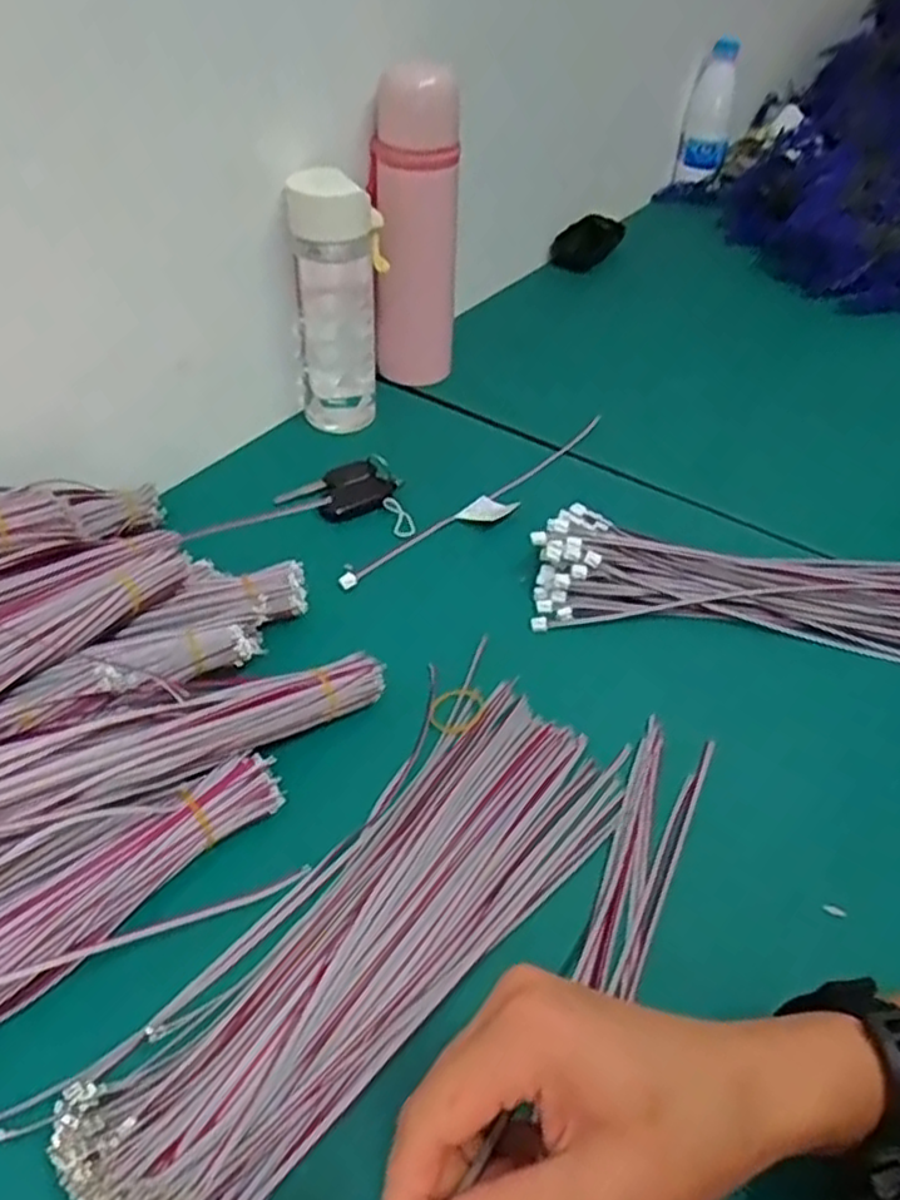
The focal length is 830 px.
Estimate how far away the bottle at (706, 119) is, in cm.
105.8
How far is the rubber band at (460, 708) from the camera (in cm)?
47.8
